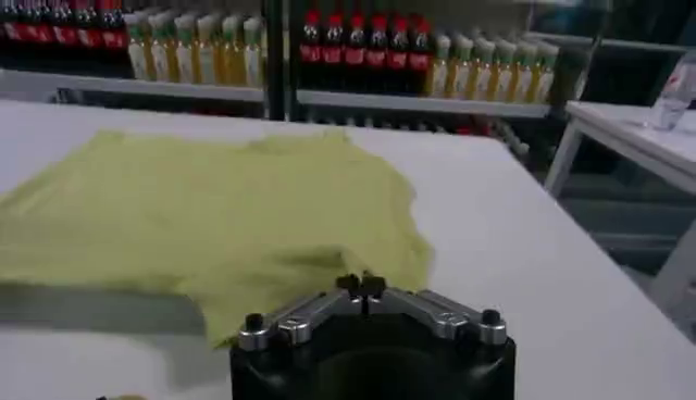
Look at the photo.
Query: Is the camera closer to the T-shirt located at (207,205) than to the surface at (370,33)?
Result: yes
Query: Distance of the surface at (146,64) from the lens? Roughly is fine. Tell me briefly.
Result: Somewhere near 116 cm.
Query: Find the distance between the surface at (505,153) and the camera. Roughly is fine. Answer in a sentence.
Result: I'd say 70 cm.
